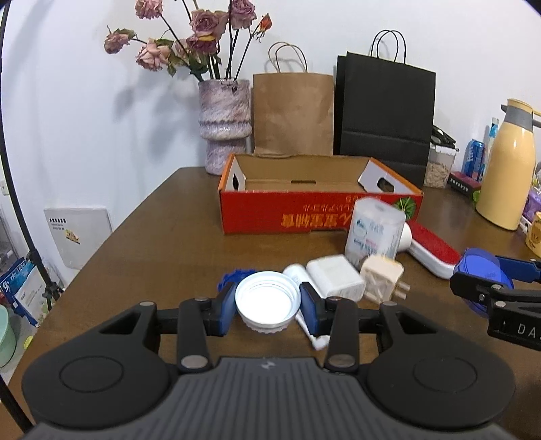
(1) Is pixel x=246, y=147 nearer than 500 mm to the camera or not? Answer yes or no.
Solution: no
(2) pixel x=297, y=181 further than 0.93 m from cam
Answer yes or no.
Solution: no
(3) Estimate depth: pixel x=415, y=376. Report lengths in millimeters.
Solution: 47 mm from the camera.
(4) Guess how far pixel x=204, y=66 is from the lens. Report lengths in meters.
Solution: Somewhere near 0.490 m.
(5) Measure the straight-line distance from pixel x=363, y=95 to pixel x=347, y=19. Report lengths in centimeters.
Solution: Estimated: 25.6 cm.
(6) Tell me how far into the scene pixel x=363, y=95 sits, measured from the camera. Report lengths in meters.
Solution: Estimated at 0.512 m.
